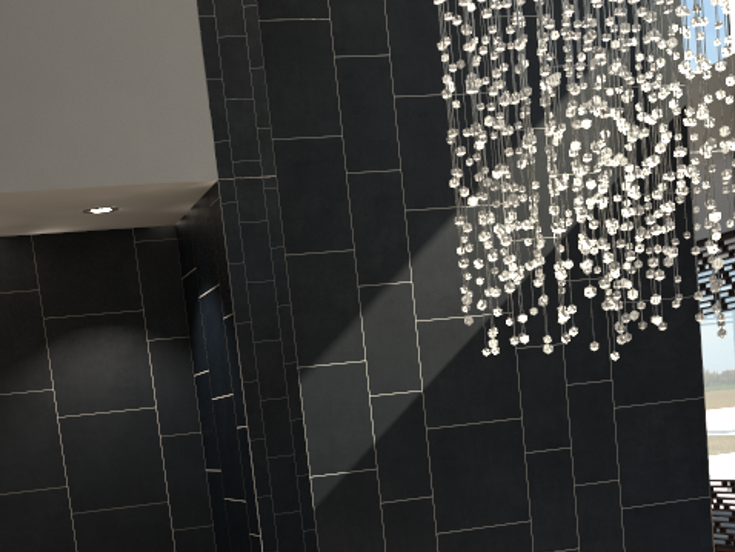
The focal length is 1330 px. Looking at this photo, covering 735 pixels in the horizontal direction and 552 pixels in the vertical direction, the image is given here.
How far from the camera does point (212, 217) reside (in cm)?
710

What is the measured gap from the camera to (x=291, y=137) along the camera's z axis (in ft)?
23.1

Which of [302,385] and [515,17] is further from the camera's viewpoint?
[302,385]

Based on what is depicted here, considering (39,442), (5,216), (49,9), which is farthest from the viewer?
(39,442)

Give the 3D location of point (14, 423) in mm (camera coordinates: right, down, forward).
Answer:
(-2035, 828, 7692)

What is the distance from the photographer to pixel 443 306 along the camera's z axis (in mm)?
7190

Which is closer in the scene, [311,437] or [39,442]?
[311,437]

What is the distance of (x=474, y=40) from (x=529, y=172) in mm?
1037

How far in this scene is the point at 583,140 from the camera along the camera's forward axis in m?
7.54

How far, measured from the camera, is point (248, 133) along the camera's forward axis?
6990 mm

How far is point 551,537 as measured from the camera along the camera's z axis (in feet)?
23.7

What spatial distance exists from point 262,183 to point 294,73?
564 mm

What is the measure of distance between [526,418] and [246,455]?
1.54 meters

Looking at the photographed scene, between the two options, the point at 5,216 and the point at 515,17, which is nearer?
the point at 515,17

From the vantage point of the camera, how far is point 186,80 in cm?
693

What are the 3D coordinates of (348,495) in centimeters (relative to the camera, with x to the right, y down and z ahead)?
(-10, 112, 690)

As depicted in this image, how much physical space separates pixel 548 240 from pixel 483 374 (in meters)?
0.79

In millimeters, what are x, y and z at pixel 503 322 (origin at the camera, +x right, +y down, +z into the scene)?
(725, 248, 7280)

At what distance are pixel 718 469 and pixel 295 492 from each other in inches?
98.0

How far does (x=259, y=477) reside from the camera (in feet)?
22.2

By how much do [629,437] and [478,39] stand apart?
2222 millimetres

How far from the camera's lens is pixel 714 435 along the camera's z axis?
759 cm

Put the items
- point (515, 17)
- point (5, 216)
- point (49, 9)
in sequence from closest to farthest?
point (515, 17), point (49, 9), point (5, 216)
